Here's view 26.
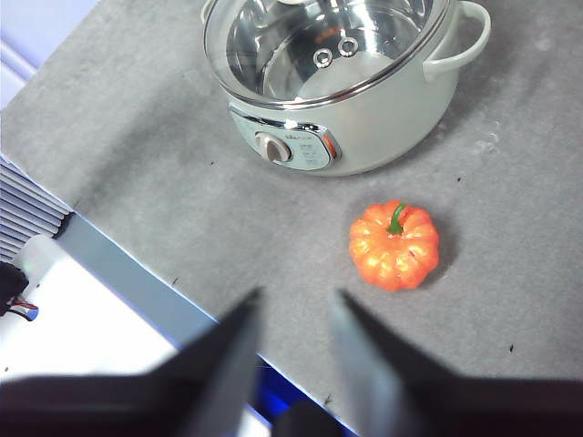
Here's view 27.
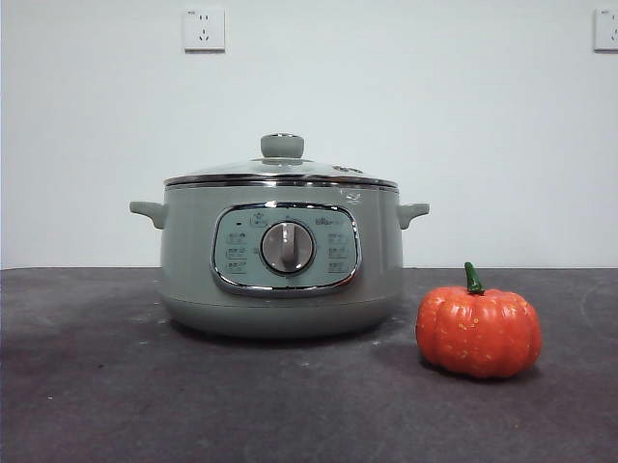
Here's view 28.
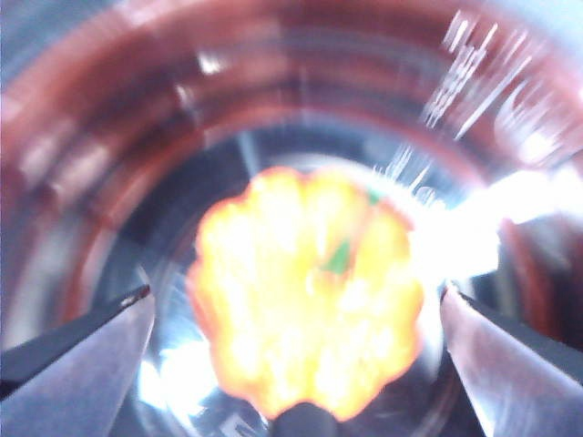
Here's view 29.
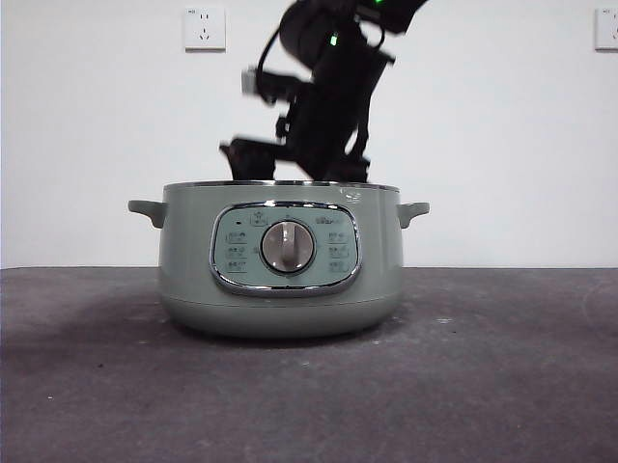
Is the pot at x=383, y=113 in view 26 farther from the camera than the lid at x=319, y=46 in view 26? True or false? false
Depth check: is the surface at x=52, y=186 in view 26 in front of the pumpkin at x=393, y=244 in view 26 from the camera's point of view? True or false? false
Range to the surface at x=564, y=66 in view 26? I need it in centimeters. 42.9 centimetres
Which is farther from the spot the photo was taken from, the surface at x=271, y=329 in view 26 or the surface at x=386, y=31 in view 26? the surface at x=386, y=31 in view 26
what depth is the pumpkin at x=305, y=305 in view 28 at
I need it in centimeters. 11.8 centimetres
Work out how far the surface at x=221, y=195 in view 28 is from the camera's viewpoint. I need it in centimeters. 20.7 centimetres
